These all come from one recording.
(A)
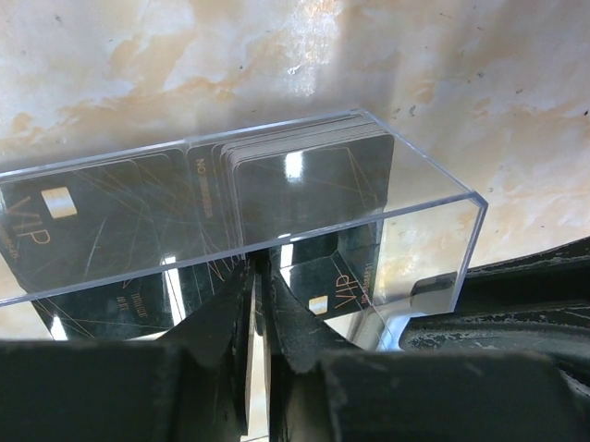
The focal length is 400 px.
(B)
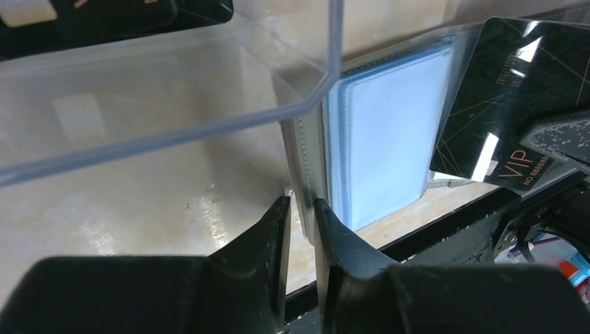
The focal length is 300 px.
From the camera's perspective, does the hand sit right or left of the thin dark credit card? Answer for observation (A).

right

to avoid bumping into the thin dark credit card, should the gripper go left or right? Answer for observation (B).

left

